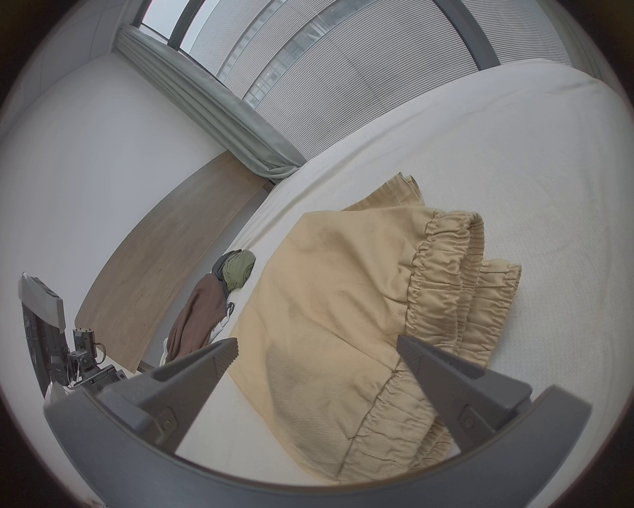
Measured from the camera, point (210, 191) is 92.5 centimeters away.
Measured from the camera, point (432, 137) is 22.1 centimeters away.
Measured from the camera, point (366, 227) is 13.3 centimeters away.
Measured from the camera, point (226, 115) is 85.6 centimeters away.
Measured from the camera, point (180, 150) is 85.2 centimeters away.
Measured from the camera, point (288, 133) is 102.9 centimeters away.
